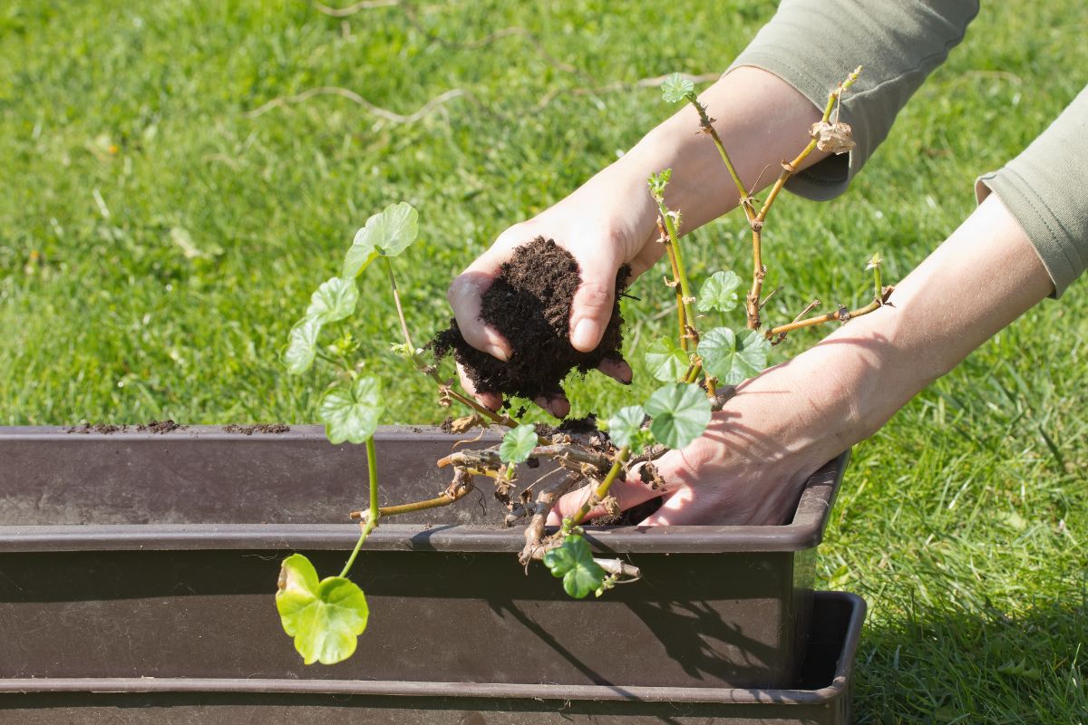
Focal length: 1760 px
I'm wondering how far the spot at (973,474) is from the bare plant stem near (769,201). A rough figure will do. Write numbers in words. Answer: Thirty-five centimetres.
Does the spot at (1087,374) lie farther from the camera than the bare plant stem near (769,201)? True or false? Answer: True.
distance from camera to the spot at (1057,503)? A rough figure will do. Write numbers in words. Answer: One hundred nine centimetres.
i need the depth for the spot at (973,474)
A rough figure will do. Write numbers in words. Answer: One hundred eleven centimetres.
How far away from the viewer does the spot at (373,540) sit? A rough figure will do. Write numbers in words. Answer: Seventy-eight centimetres.
